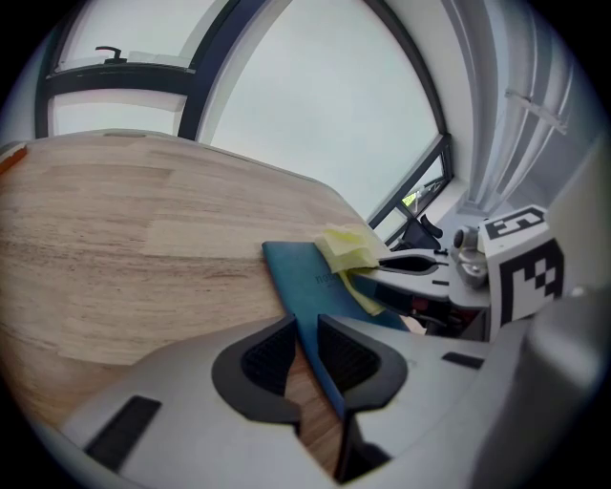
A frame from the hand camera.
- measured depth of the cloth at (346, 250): 15.0 cm.
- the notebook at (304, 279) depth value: 13.6 cm.
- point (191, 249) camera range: 10.5 cm.
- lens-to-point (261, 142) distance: 63.6 cm.
